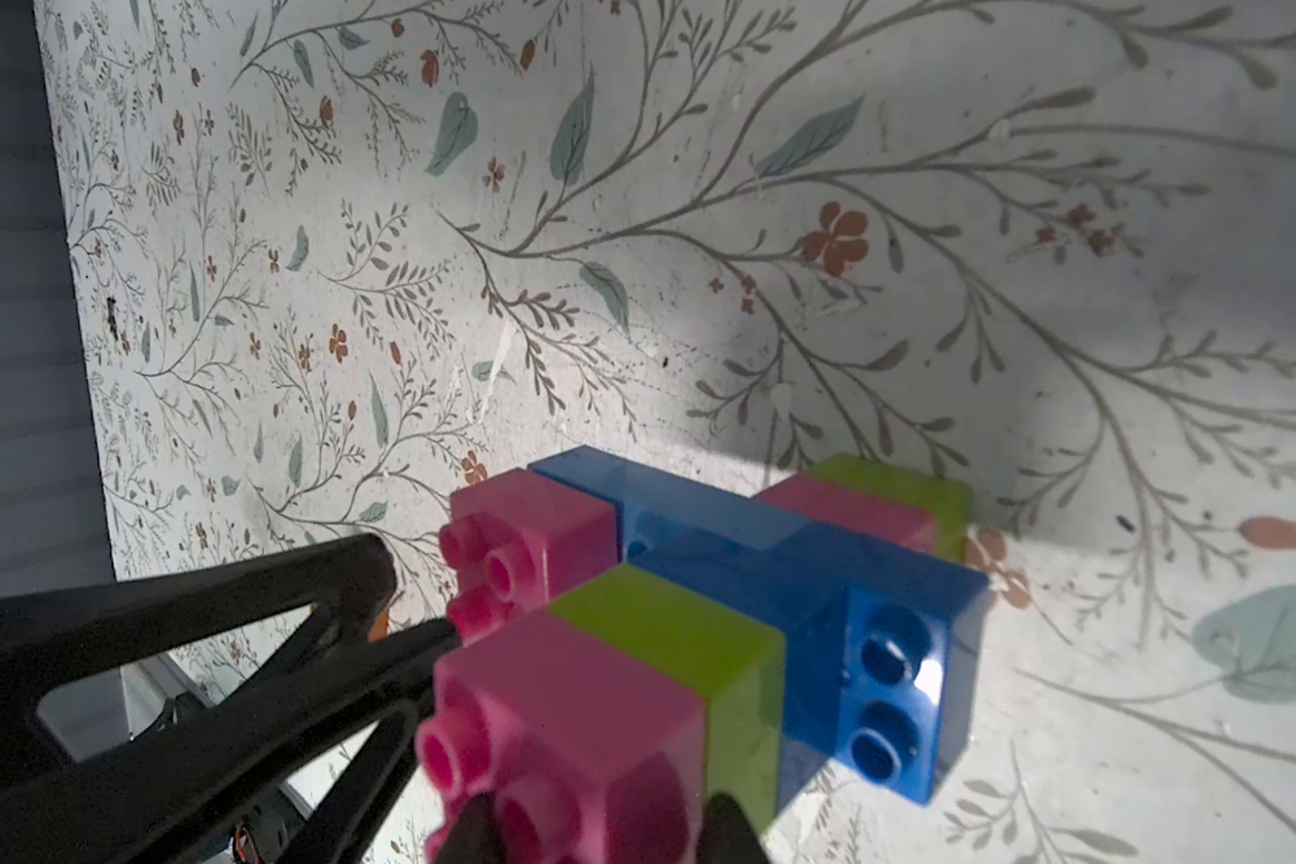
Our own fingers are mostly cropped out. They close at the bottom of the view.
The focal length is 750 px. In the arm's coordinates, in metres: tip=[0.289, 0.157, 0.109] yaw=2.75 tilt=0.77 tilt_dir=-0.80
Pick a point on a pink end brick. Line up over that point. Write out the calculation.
Pink end brick: pixel (565, 730)
Where the gripper would land: (616, 834)
Offset right in the image ~ -0.001 m
Offset up in the image ~ 0.017 m
Image right, in the arm's axes = (cos(yaw), sin(yaw)) = (cos(2.75), sin(2.75)) = (-0.924, 0.382)
Image up, in the arm's axes = (-sin(yaw), cos(yaw)) = (-0.382, -0.924)
Move = offset right * image right + offset up * image up = -0.001 * (-0.924, 0.382) + 0.017 * (-0.382, -0.924) = (-0.006, -0.016) m
Target = tip + move = (0.289, 0.157) + (-0.006, -0.016) = (0.283, 0.141) m
Length of the move = sqrt((-0.006)**2 + (-0.016)**2) = 0.017 m
Lined up before the move (within 0.02 m)? 0.017 < 0.02, so yes
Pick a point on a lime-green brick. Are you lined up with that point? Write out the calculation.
Lime-green brick: pixel (928, 493)
Where the gripper would land: (616, 834)
Offset right in the image ~ 0.003 m
Offset up in the image ~ 0.022 m
Image right, in the arm's axes = (cos(yaw), sin(yaw)) = (cos(2.75), sin(2.75)) = (-0.924, 0.382)
Image up, in the arm's axes = (-sin(yaw), cos(yaw)) = (-0.382, -0.924)
Move = offset right * image right + offset up * image up = 0.003 * (-0.924, 0.382) + 0.022 * (-0.382, -0.924) = (-0.011, -0.019) m
Target = tip + move = (0.289, 0.157) + (-0.011, -0.019) = (0.278, 0.138) m
Length of the move = sqrt((-0.011)**2 + (-0.019)**2) = 0.022 m
Lined up (within 0.02 m)? 0.022 >= 0.02, so no
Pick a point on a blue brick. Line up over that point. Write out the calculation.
Blue brick: pixel (669, 507)
Where the gripper would land: (616, 834)
Offset right in the image ~ -0.031 m (as if seen from straight overhead; perspective puts the point's pixel right of the landing spot)
Offset up in the image ~ 0.023 m
Image right, in the arm's axes = (cos(yaw), sin(yaw)) = (cos(2.75), sin(2.75)) = (-0.924, 0.382)
Image up, in the arm's axes = (-sin(yaw), cos(yaw)) = (-0.382, -0.924)
Move = offset right * image right + offset up * image up = -0.031 * (-0.924, 0.382) + 0.023 * (-0.382, -0.924) = (0.020, -0.033) m
Target = tip + move = (0.289, 0.157) + (0.020, -0.033) = (0.309, 0.124) m
Length of the move = sqrt(0.020**2 + (-0.033)**2) = 0.039 m
Lined up before the move (within 0.02 m)? 0.039 >= 0.02, so no
